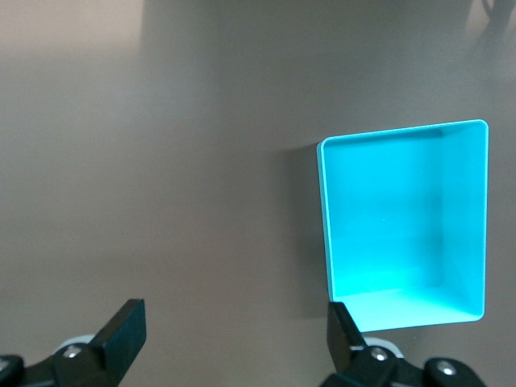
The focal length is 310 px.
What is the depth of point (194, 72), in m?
0.532
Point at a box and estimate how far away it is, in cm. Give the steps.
Pixel: (404, 191)
Edges: (401, 129), (418, 325)
Span in the image = √((418 − 401)² + (325 − 129)²) = 197 px
Actual span ≈ 32.6 cm
Depth = focal length × actual span / span in the image = 310 × 32.6 / 197 = 51.3 cm
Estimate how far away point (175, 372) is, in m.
0.639
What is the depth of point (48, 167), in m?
0.568
